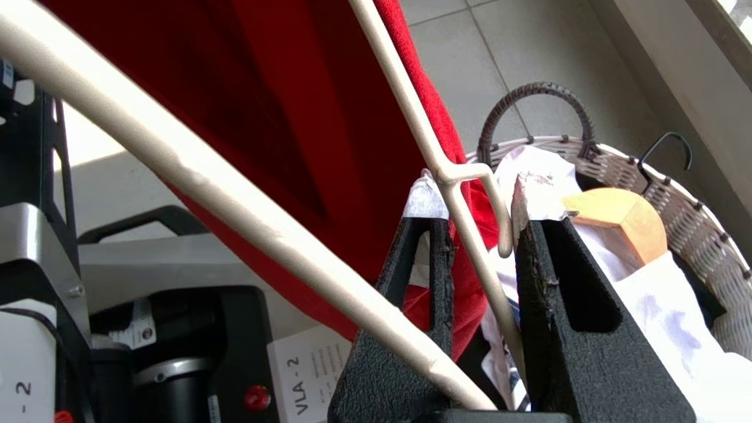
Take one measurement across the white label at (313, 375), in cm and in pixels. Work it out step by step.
Physical span ~ 10.1 cm
Endpoints: (305, 331), (322, 422)
Span in pixels = sqrt((322 - 305)**2 + (422 - 331)**2) = 93 px
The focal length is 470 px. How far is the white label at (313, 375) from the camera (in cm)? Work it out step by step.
Depth = focal length * physical span / span in pixels = 470 * 10.1 / 93 = 51.0 cm
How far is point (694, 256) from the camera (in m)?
0.51
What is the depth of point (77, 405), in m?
0.37
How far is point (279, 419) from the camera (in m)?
0.52
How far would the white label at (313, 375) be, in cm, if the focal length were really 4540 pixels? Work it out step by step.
Depth = focal length * physical span / span in pixels = 4540 * 10.1 / 93 = 493.1 cm
